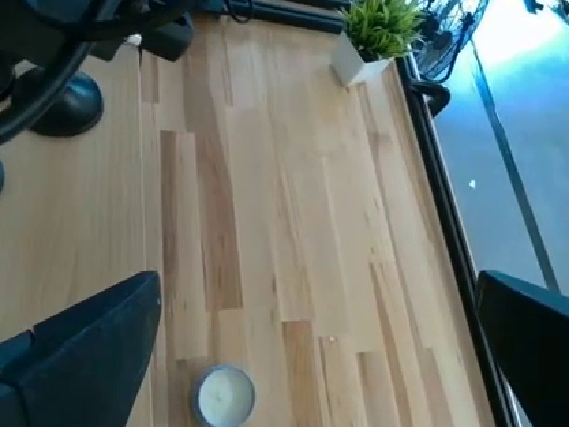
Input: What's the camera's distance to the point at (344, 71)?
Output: 0.695 m
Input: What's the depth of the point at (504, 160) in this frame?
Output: 2.156 m
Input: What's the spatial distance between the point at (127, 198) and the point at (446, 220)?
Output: 0.483 m
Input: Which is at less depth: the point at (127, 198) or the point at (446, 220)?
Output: The point at (127, 198)
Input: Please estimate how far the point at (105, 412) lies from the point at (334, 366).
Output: 0.476 m
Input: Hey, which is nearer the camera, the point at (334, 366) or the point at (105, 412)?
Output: The point at (105, 412)
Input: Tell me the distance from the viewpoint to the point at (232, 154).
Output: 0.585 m
